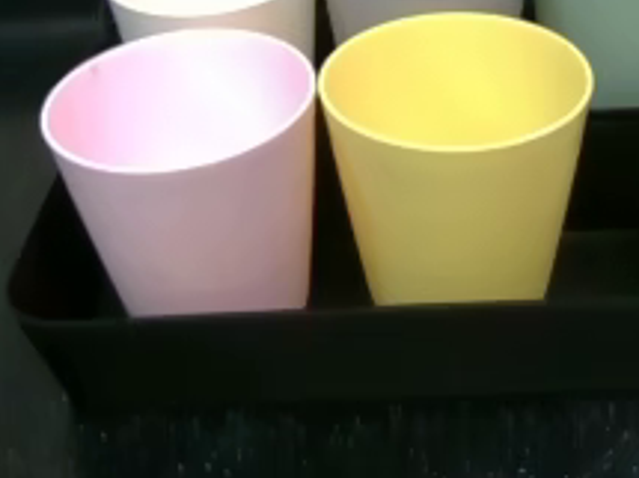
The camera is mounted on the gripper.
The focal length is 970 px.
Input: How far from the camera would you say pixel x=57, y=22 is? (Unit: m) Return JSON.
Output: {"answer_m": 0.546}
Input: Can you tell how far pixel x=185, y=221 is from the camera? (Unit: m) Return JSON.
Output: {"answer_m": 0.261}
Input: Of pixel x=494, y=339 and pixel x=57, y=241, which one is farther from the camera? Return JSON.
Output: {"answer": "pixel x=57, y=241"}
Input: How do pixel x=159, y=22 and pixel x=215, y=209 compare, which is closer to the camera? Return JSON.
Output: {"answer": "pixel x=215, y=209"}
